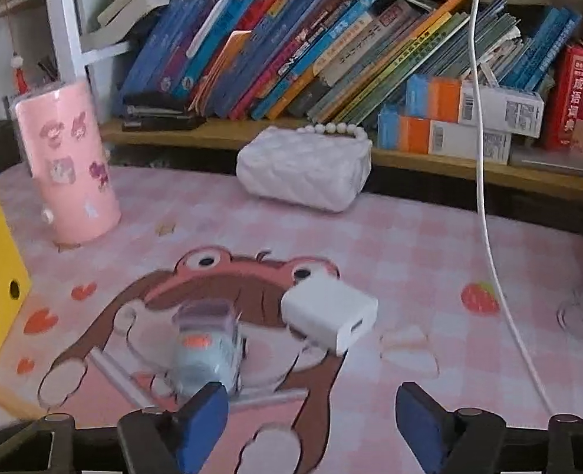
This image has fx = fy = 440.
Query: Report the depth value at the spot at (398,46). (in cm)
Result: 44.8
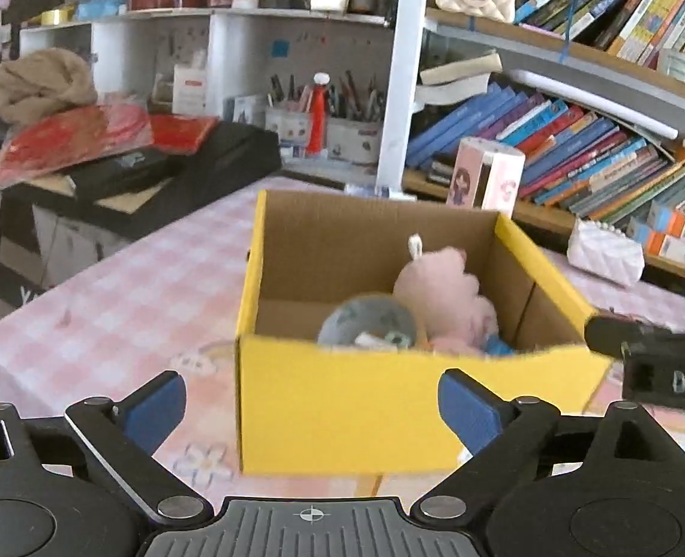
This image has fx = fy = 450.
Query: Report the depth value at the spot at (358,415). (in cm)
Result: 24.5
